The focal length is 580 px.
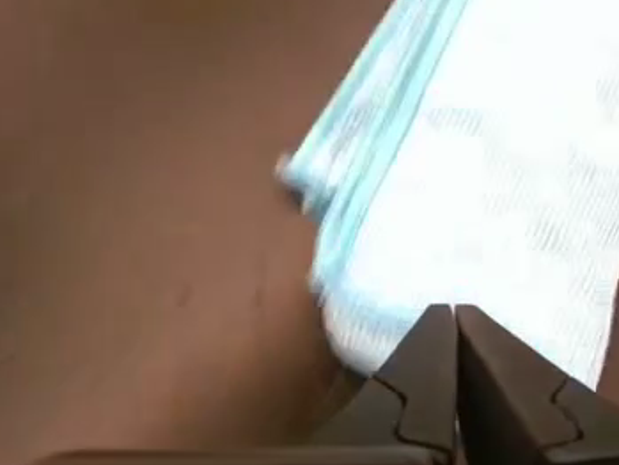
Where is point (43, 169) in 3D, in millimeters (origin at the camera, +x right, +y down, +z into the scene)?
(-81, -20, 193)

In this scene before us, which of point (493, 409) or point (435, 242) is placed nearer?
point (493, 409)

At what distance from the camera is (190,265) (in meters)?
0.19

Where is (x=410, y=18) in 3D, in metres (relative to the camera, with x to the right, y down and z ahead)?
(0.036, -0.075, 0.198)

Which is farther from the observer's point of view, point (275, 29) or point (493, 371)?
point (275, 29)

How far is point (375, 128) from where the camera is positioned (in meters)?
0.19

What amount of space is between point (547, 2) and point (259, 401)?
16.9cm

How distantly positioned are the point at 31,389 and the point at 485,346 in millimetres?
147

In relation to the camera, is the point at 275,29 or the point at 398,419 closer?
the point at 398,419

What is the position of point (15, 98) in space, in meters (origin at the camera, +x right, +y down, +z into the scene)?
(-0.092, -0.042, 0.198)

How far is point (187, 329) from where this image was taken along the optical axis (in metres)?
0.18

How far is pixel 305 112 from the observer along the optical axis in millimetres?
197

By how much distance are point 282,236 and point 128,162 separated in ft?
0.18

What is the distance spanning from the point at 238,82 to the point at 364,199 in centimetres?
5.9

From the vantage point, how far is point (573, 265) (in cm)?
17.8

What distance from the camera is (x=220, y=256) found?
0.19 meters

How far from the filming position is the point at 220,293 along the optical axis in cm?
18.6

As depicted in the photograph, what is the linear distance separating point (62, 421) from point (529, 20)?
19.9 centimetres

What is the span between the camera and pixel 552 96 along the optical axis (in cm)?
18.9

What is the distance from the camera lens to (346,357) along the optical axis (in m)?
0.18

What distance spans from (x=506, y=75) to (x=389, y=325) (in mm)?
95
